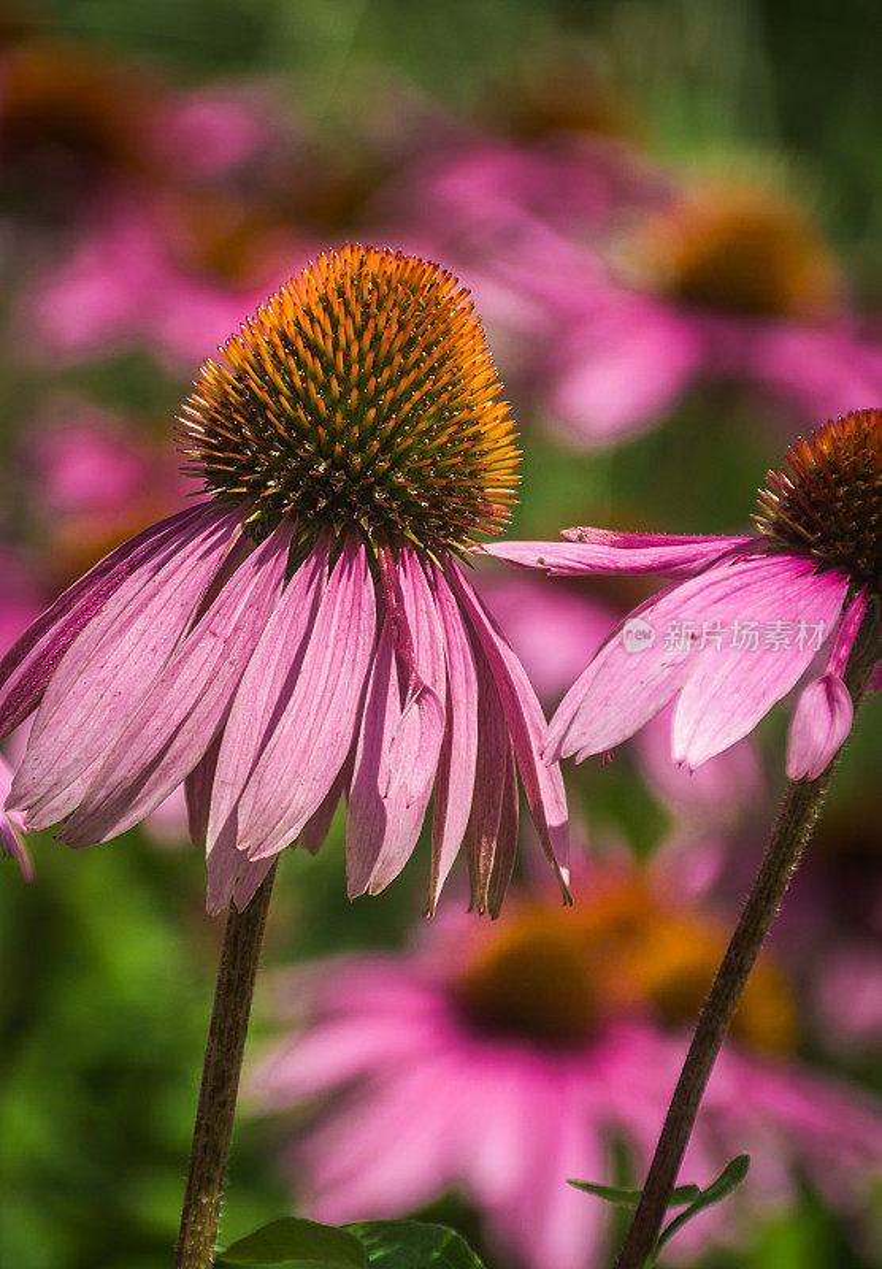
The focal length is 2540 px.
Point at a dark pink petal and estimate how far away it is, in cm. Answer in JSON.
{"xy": [454, 739], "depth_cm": 25.1}
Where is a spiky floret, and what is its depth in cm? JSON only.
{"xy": [359, 408], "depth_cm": 28.0}
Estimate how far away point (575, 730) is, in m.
0.234
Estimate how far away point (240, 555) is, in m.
0.265
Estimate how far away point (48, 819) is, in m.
0.235
